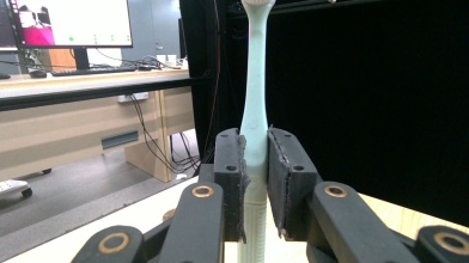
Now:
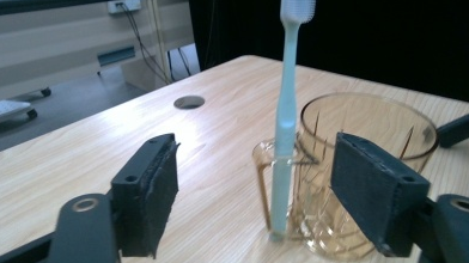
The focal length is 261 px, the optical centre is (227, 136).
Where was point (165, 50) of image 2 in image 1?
[168, 134]
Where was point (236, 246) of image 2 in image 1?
out of view
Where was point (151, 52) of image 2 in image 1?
[153, 135]
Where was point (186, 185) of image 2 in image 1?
out of view
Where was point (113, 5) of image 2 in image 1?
[122, 96]
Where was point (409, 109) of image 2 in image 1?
out of view
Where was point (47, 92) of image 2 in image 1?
[47, 171]
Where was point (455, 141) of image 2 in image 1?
out of view
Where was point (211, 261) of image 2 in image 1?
out of view
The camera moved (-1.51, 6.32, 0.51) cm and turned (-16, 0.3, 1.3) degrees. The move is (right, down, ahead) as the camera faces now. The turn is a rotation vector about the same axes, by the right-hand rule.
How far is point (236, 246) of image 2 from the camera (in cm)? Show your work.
In image 1: out of view, so can't triangulate
Depth by eye ≈ 20.2 cm
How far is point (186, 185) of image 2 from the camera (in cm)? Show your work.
In image 1: out of view, so can't triangulate
Depth by eye ≈ 26.0 cm
